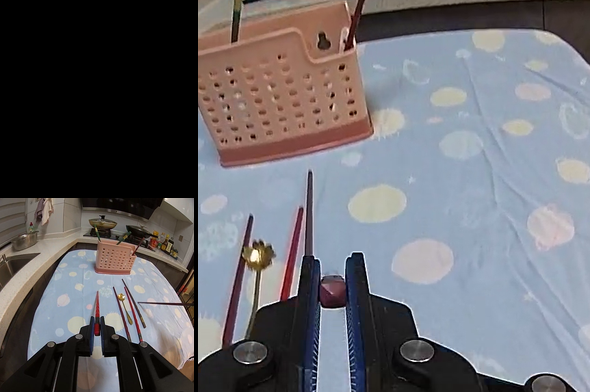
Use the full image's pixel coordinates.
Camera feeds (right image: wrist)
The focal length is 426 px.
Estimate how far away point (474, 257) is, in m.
0.310
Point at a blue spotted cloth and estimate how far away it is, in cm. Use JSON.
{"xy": [538, 185], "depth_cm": 35.4}
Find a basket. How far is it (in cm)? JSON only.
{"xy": [278, 96], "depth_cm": 44.2}
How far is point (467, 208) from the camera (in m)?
0.353
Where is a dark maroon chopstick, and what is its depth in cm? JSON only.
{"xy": [333, 292], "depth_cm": 12.2}
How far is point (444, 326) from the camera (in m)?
0.271
